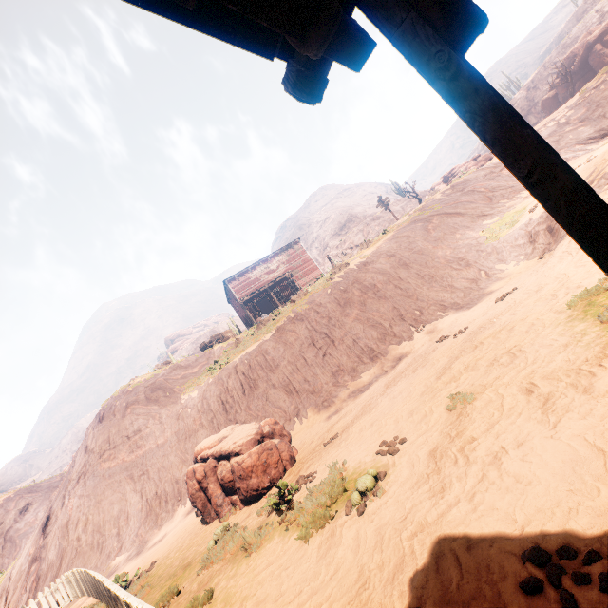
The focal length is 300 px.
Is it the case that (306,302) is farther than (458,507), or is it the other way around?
(306,302)

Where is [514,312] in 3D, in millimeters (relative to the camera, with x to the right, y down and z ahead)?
(5602, 215, 8094)

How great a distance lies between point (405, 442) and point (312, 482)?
8.08 feet

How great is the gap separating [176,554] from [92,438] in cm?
1372

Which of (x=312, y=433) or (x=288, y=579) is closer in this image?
(x=288, y=579)

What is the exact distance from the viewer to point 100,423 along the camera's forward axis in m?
18.7

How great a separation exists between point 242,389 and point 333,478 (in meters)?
10.4

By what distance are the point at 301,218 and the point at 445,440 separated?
77177 mm

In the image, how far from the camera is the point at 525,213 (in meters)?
14.5

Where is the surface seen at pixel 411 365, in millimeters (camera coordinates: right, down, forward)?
(3669, 2085, 10344)

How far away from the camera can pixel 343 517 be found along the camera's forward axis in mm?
4484

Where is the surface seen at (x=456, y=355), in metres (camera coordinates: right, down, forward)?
(3.98, 1.35, 7.93)

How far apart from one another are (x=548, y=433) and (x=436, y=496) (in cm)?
143

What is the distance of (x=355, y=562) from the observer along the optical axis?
11.5 feet

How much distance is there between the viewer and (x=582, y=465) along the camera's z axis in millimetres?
2719

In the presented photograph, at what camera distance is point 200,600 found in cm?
480

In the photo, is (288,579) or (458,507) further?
(288,579)

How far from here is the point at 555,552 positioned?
2.21 metres

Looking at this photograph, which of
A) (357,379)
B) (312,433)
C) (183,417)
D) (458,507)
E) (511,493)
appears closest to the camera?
(511,493)

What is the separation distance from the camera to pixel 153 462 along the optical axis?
15281 mm

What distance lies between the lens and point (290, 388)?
14.5 m

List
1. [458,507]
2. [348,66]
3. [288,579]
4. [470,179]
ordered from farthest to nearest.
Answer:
[470,179], [288,579], [458,507], [348,66]

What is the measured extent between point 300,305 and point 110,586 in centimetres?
1412
